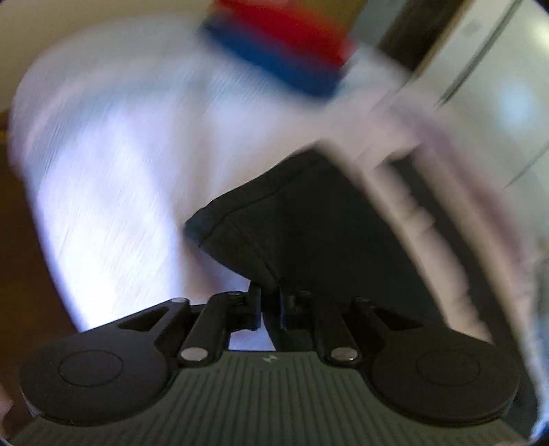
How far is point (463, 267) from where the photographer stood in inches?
15.60

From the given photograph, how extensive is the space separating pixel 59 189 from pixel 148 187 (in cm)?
9.0

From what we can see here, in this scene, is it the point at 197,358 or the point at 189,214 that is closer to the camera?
the point at 197,358

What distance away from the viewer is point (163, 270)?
0.17 meters

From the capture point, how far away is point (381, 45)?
185.0 cm

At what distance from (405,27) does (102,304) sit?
8.925ft

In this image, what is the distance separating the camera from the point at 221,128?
28.2cm

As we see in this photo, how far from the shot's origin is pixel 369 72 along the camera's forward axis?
84.5 centimetres

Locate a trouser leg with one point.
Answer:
[308, 223]

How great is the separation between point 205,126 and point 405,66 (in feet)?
8.10

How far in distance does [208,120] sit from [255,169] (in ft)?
0.26

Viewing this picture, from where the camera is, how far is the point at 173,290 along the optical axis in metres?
0.17

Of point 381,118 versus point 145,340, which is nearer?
point 145,340

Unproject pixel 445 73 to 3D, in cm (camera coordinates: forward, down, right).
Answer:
(128.5, -103.5, 124.0)

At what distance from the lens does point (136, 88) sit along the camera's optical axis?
243 mm

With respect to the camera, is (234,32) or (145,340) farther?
(234,32)

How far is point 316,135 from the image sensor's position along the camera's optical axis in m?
0.41

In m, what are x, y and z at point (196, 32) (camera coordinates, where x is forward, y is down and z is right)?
(0.447, -0.418, -0.166)
